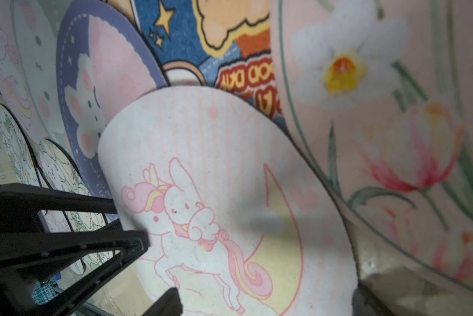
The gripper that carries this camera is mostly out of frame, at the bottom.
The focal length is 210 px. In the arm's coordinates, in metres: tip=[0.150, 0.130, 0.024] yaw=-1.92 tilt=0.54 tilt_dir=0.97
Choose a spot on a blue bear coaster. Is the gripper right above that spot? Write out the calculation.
Blue bear coaster: at (178, 37)
Where the gripper would land: (289, 271)
Error right in the picture: about -0.066 m
Error up in the picture: about 0.107 m
Picture right, in the arm's axes = (cos(yaw), sin(yaw)) = (cos(-1.92), sin(-1.92)) = (-0.342, -0.940)
Picture up, in the arm's axes = (-sin(yaw), cos(yaw)) = (0.940, -0.342)
Move = error right * picture right + error up * picture up = -0.066 * (-0.342, -0.940) + 0.107 * (0.940, -0.342) = (0.123, 0.025) m
Target = tip + move = (0.150, 0.130) + (0.123, 0.025) = (0.273, 0.155) m
Length of the move = sqrt(0.123^2 + 0.025^2) = 0.126 m
Lined up (within 0.02 m)? 0.126 >= 0.02, so no
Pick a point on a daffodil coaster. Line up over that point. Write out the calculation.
Daffodil coaster: at (426, 131)
Where the gripper would land: (289, 271)
Error right in the picture: about 0.044 m
Error up in the picture: about 0.071 m
Picture right, in the arm's axes = (cos(yaw), sin(yaw)) = (cos(-1.92), sin(-1.92)) = (-0.342, -0.940)
Picture up, in the arm's axes = (-sin(yaw), cos(yaw)) = (0.940, -0.342)
Move = error right * picture right + error up * picture up = 0.044 * (-0.342, -0.940) + 0.071 * (0.940, -0.342) = (0.052, -0.066) m
Target = tip + move = (0.150, 0.130) + (0.052, -0.066) = (0.202, 0.064) m
Length of the move = sqrt(0.052^2 + (-0.066)^2) = 0.084 m
Lined up before the move (within 0.02 m)? 0.084 >= 0.02, so no
